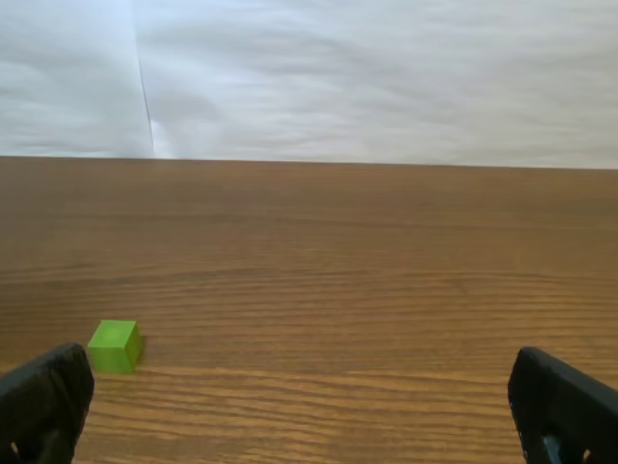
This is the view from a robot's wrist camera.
Depth reading at the green cube at (115, 345)? -> About 298mm
How far from the camera would you say the white backdrop at (406, 76) is? -> About 581mm
Not the pixel distance, the real one: how far is point (0, 121) from the green cube at (115, 345)? -> About 508mm
What depth does the camera see point (164, 438) at? -> About 264mm
Could you tell me how far apart point (164, 438) and the white backdrop at (406, 76) really are? -> About 514mm
What distance is point (376, 334) from the camera at? -> About 349mm
Please tell me the depth of point (24, 294) as seen from the camera. -> About 376mm
